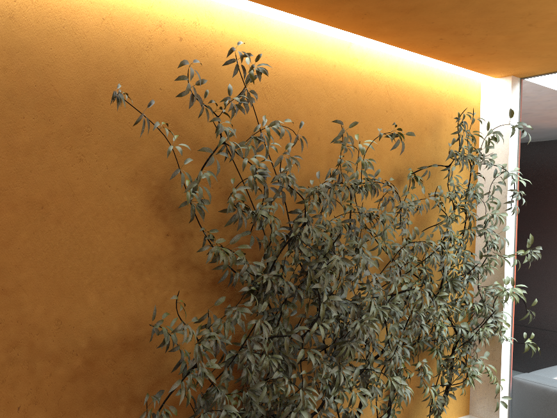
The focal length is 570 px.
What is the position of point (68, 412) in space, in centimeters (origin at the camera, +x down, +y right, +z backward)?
(93, -95, -254)

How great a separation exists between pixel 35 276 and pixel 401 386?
211 cm

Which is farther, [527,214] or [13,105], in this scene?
[527,214]

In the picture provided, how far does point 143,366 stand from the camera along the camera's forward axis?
276cm

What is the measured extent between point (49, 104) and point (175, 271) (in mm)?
1000

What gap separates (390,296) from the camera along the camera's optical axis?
12.0ft

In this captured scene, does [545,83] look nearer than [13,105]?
No

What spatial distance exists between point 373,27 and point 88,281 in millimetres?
2139

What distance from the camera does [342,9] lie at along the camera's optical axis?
10.1 ft

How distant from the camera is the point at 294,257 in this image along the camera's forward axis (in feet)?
10.00

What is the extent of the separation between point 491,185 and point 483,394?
161cm

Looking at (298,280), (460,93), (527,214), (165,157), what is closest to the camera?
(165,157)

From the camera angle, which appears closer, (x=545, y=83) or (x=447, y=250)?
(x=447, y=250)

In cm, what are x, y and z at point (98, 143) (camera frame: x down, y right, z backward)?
(-31, -84, -262)

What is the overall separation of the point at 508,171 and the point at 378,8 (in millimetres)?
1697

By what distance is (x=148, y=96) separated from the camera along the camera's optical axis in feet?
9.10

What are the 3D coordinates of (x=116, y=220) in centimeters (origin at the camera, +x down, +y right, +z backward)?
(5, -77, -268)

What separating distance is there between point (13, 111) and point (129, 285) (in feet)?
3.10

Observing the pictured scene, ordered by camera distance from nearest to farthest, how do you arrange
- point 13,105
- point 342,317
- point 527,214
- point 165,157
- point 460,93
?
point 13,105 < point 165,157 < point 342,317 < point 460,93 < point 527,214

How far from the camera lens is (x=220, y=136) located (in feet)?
9.27

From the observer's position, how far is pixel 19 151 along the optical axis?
2.41 m

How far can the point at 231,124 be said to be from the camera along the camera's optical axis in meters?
2.86

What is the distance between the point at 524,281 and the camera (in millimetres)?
7488
